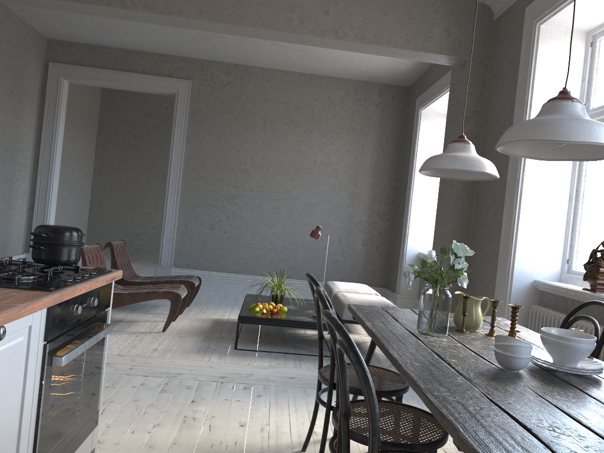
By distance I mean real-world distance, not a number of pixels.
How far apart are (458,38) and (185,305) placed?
384 centimetres

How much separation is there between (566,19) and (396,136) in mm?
4126

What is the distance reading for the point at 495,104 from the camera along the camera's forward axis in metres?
4.52

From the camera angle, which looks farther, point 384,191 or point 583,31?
point 384,191

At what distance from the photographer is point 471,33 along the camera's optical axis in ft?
15.5

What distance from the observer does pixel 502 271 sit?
156 inches

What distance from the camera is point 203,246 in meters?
7.51

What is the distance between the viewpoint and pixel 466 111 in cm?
473

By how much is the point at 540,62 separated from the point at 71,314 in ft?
11.6

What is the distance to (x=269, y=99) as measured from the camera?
298 inches

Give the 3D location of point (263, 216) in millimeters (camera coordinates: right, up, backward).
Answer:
(-880, 150, -7589)

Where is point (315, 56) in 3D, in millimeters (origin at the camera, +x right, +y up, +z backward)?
(-121, 2215, -6799)

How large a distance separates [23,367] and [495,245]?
3517 millimetres

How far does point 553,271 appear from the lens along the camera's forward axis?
387cm

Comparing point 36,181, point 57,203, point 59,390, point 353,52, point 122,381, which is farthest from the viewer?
point 57,203

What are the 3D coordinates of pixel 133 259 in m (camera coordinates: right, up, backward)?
(-3.56, -0.61, -9.70)

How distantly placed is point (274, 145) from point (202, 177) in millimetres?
1130

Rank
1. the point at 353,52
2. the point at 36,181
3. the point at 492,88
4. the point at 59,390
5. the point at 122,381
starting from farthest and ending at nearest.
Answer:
1. the point at 36,181
2. the point at 353,52
3. the point at 492,88
4. the point at 122,381
5. the point at 59,390

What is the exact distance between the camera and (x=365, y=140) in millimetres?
7717

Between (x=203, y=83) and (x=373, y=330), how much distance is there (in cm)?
614

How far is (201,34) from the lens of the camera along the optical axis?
21.1ft

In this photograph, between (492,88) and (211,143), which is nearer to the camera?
(492,88)

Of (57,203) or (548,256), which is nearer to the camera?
(548,256)
